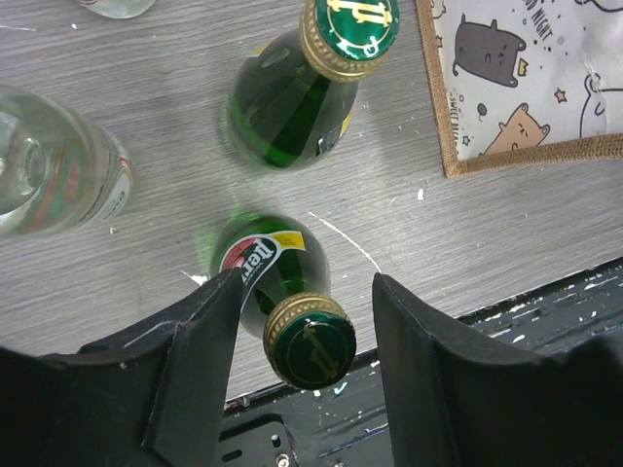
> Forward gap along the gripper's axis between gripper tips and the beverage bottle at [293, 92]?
Counting only the direction the gripper points, the beverage bottle at [293, 92] is ahead of the jaw tips by 6 centimeters.
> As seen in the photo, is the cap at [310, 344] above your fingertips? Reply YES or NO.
NO.
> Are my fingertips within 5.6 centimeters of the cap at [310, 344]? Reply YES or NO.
YES.
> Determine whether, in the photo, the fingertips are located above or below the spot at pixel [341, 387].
In the photo, the fingertips are above the spot at pixel [341, 387].
